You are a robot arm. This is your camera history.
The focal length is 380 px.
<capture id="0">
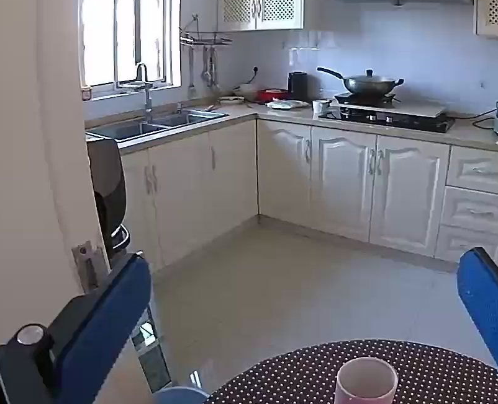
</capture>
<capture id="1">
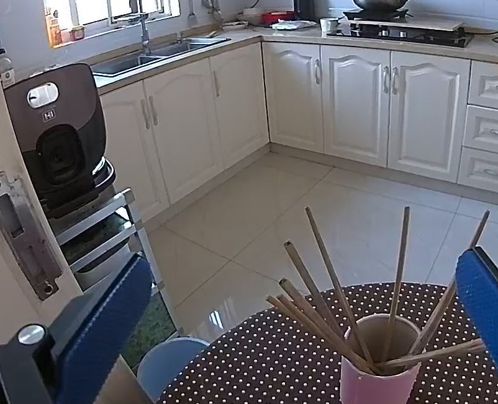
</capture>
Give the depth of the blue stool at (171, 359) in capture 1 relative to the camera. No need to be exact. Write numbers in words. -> One hundred centimetres
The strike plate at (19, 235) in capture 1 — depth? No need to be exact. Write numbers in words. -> Thirty-two centimetres
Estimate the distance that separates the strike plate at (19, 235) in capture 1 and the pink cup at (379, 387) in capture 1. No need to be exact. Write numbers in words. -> Thirty-six centimetres
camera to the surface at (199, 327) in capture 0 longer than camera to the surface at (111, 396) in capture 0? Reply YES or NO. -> YES
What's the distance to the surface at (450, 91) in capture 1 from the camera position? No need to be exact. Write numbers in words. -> One hundred fifty-three centimetres
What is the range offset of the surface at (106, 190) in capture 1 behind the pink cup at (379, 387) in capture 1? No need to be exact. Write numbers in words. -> Sixty centimetres
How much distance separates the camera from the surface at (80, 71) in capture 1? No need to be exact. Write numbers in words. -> Seventy-four centimetres
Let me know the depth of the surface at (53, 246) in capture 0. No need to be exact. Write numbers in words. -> Thirty-seven centimetres
